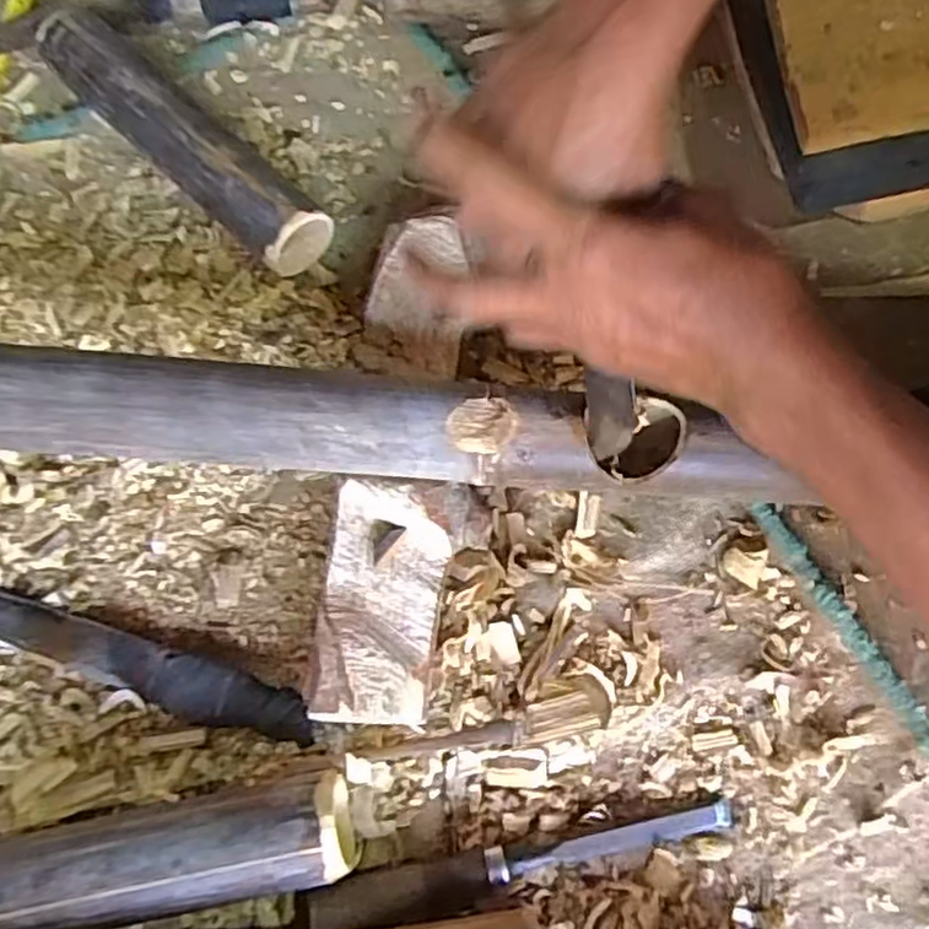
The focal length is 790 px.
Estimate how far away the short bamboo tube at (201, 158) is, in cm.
58.0
